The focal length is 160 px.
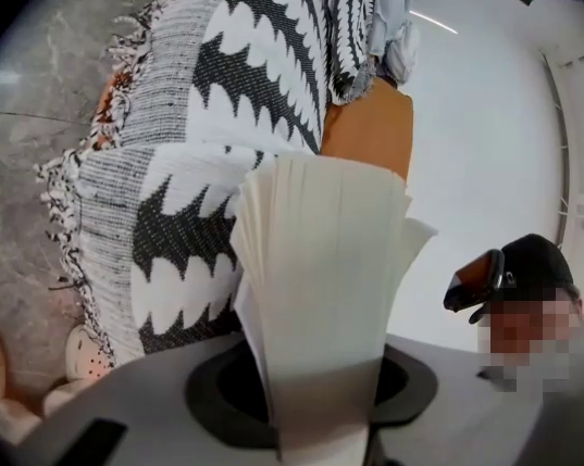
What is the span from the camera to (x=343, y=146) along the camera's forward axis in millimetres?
395

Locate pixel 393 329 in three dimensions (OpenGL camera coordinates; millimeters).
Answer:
(544, -526, -703)

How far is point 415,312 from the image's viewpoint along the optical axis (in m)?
0.672

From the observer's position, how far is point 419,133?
58.3 centimetres

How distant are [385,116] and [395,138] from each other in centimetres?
7.4

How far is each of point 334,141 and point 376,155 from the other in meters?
0.136

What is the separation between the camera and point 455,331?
0.627 meters

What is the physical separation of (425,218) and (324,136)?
0.612 meters

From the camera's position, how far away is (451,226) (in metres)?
0.596

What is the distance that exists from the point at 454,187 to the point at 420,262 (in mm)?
418

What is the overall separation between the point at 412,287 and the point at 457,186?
1.856 feet

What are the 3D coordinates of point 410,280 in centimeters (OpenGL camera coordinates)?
(58.2, -23.1, -66.5)

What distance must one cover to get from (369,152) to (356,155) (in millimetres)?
46

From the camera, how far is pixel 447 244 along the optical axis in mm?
609

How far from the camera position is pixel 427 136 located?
574 millimetres

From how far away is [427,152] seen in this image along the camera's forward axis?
58.6 cm

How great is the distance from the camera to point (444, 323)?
641mm

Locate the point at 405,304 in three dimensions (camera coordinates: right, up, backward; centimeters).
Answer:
(57.9, -36.7, -68.0)
